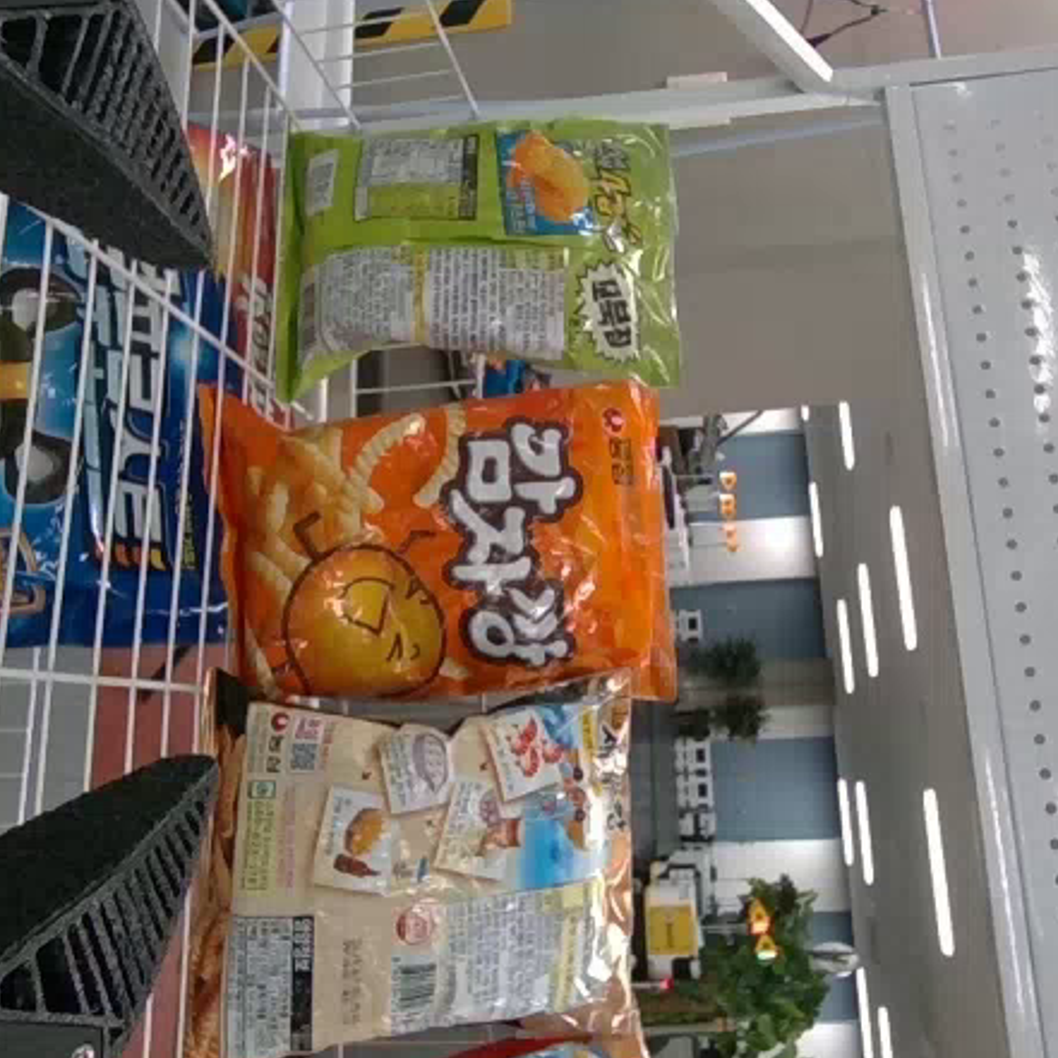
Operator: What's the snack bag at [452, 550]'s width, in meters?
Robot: 0.14
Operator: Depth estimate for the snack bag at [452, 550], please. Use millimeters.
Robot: 447
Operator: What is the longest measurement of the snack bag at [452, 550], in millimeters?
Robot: 211
